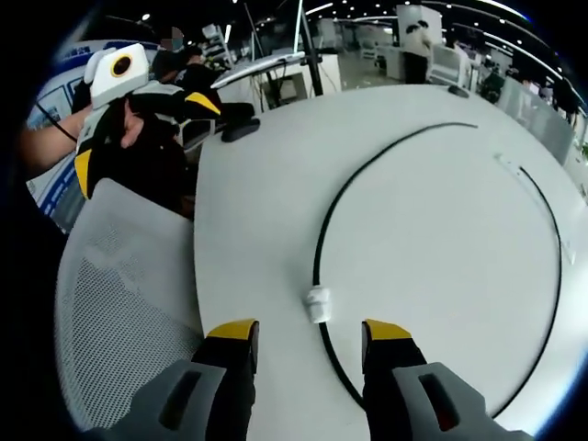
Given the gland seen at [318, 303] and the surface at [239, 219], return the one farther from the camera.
The surface at [239, 219]
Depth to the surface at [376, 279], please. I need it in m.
0.174 m
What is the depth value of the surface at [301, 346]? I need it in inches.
6.0 in
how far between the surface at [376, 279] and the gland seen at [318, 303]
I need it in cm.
6.3 cm
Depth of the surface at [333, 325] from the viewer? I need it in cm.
15.8 cm
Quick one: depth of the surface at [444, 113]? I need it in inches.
13.8 in
